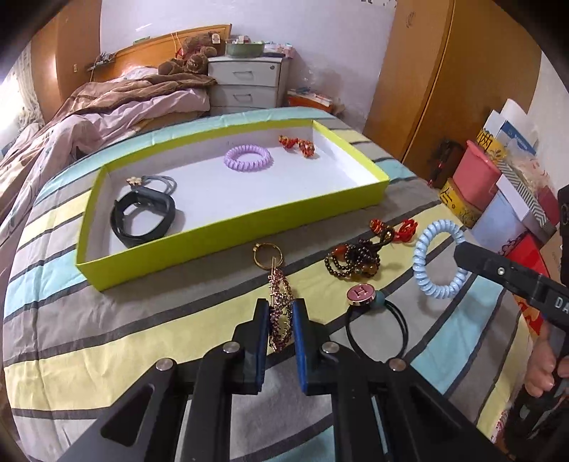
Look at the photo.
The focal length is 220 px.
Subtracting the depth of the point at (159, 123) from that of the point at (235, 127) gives -0.470 m.
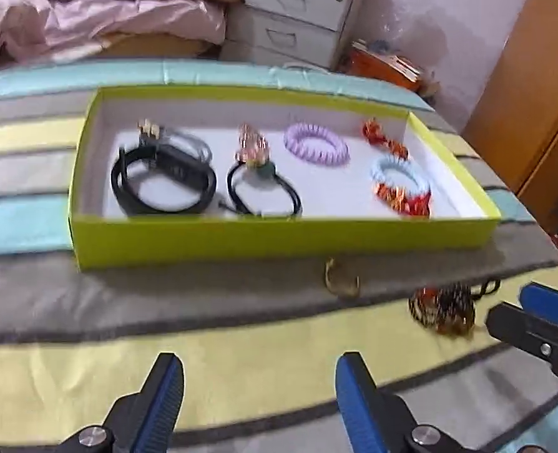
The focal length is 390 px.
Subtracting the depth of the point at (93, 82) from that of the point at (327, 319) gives -0.126 m.
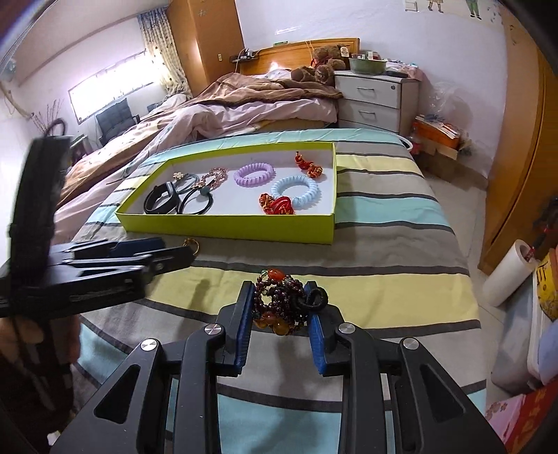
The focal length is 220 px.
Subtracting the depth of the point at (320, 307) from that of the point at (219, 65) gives 1.662 m.
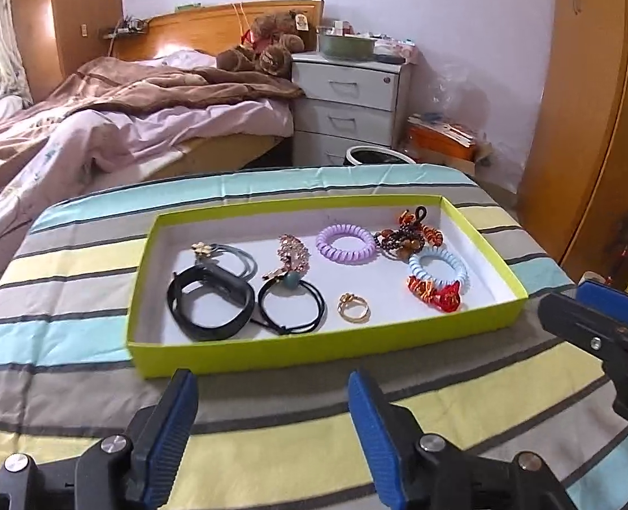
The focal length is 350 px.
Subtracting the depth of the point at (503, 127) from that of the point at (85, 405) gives -1.208 m.
